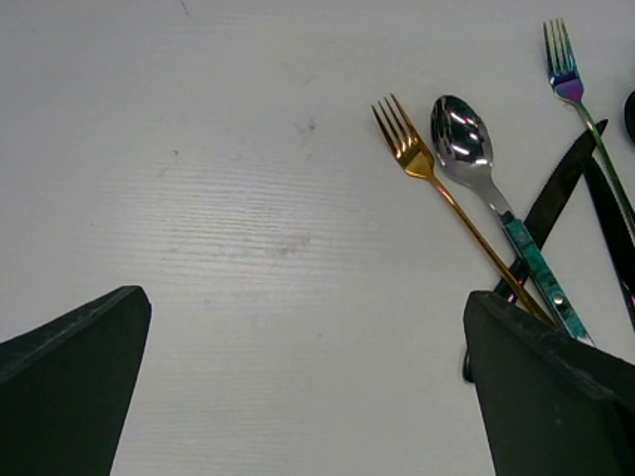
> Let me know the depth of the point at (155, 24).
42.0 cm
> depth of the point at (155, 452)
35.0 cm
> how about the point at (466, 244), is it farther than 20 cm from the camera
yes
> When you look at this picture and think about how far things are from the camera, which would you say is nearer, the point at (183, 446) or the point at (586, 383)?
the point at (586, 383)
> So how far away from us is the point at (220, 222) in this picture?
38.6 cm
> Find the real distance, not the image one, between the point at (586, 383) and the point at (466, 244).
31.2 cm
